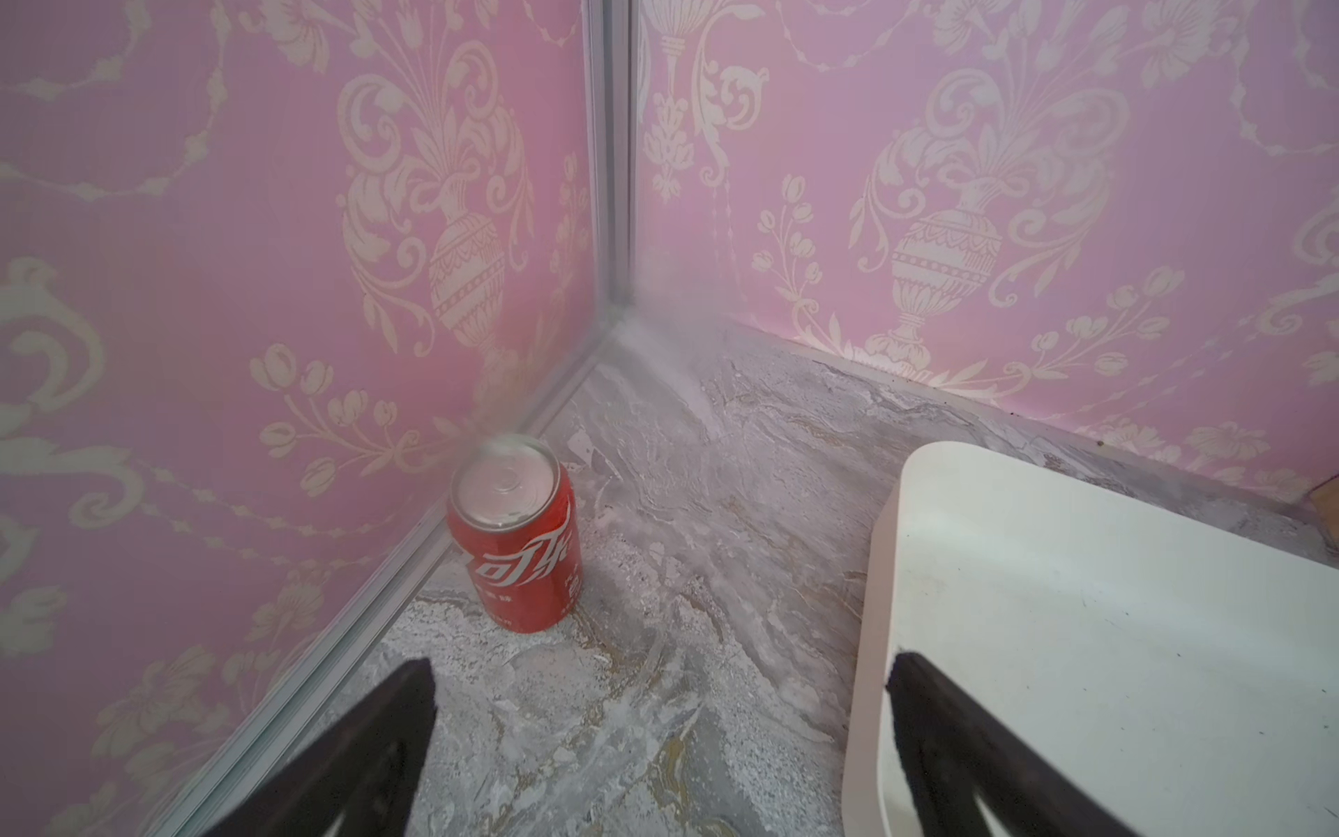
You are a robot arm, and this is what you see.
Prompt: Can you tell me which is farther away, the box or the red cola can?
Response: Looking at the box and the red cola can, the one further back is the box.

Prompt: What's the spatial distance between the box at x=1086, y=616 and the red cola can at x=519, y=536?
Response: The estimated distance from the red cola can to the box is 38.4 cm.

